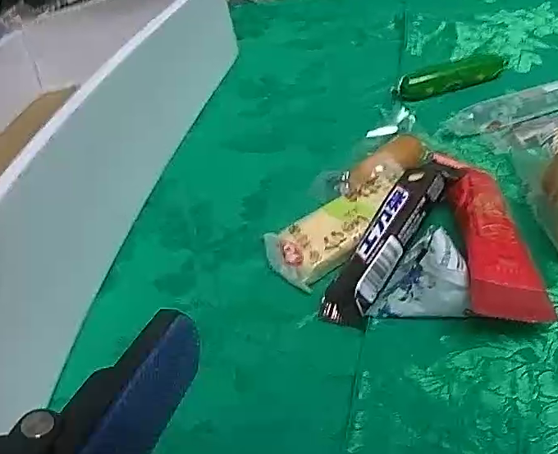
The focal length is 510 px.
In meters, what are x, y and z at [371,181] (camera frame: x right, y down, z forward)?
(0.055, -0.027, 0.297)

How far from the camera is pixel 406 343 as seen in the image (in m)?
0.239

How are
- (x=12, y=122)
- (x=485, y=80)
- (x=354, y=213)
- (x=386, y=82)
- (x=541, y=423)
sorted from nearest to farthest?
(x=541, y=423) → (x=354, y=213) → (x=485, y=80) → (x=386, y=82) → (x=12, y=122)

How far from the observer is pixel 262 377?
24.8cm

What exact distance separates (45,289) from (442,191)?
0.238 meters

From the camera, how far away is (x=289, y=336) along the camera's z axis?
10.32 inches

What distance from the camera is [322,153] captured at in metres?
0.372

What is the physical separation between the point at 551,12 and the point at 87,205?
508 millimetres

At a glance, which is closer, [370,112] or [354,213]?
[354,213]

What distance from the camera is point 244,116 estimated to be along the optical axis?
447mm

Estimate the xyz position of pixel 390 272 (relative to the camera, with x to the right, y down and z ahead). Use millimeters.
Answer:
(57, 24, 260)

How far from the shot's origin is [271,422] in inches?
8.99

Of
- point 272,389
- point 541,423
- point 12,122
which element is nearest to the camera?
point 541,423

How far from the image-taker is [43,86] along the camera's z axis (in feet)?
1.968

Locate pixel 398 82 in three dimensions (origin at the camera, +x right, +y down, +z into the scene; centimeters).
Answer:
(10.4, -12.8, 42.6)

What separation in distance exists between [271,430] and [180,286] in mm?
116

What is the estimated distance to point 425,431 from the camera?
20.4cm

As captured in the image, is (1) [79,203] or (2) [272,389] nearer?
(2) [272,389]

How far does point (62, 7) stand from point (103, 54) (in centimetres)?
92.9

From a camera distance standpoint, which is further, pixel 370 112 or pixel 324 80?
pixel 324 80

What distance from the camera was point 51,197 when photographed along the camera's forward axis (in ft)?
0.913

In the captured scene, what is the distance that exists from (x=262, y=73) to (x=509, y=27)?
0.266 metres

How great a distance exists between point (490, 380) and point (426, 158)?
0.170m
